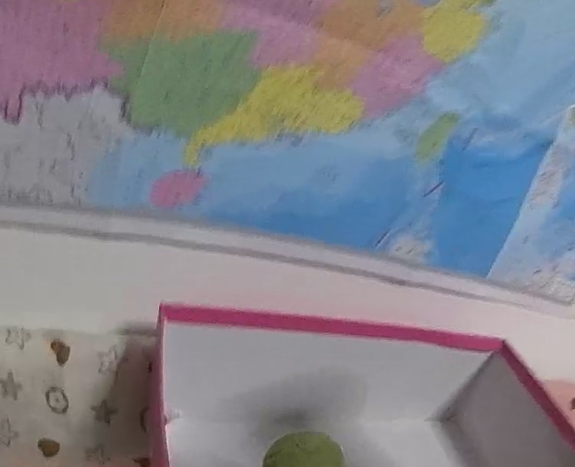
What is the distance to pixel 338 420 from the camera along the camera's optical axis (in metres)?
0.375

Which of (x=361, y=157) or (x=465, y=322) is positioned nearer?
(x=361, y=157)

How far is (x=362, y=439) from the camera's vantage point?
0.365 m

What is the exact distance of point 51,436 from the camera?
0.997ft

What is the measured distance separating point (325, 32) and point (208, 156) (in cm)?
11.3

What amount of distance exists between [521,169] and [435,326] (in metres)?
0.165

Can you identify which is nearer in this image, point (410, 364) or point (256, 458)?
point (256, 458)

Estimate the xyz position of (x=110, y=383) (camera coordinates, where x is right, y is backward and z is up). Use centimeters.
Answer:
(-13.6, -32.4, -10.2)

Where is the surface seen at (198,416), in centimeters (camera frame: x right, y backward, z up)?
(-7.2, -34.0, -13.6)

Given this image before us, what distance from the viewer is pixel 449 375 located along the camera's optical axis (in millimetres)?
382

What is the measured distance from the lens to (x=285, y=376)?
34.1 centimetres

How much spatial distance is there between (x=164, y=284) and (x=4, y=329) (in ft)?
0.435

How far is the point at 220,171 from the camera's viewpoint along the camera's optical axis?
32.5 cm

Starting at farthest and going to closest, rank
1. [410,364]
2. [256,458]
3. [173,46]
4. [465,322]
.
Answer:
[465,322] > [410,364] > [256,458] > [173,46]

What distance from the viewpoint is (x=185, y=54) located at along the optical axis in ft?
0.955

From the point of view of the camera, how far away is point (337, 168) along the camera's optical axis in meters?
0.339

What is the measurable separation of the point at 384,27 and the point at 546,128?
0.535 feet

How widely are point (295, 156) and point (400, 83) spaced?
0.090 metres

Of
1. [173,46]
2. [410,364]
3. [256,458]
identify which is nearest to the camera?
[173,46]

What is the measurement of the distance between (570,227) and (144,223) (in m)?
0.373

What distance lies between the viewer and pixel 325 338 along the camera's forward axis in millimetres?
335

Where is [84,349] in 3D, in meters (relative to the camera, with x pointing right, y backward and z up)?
(-0.153, -0.322, -0.075)
